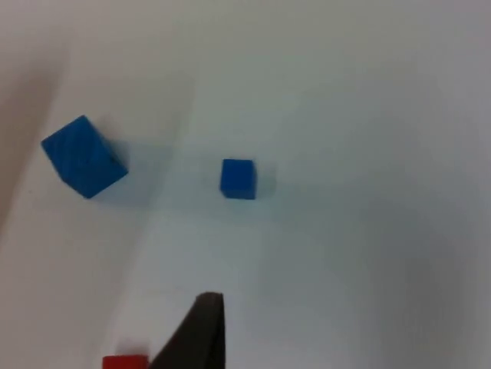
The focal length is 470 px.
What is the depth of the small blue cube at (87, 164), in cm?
44.4
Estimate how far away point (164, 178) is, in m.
0.470
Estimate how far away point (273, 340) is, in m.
0.398
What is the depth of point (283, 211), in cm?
44.1
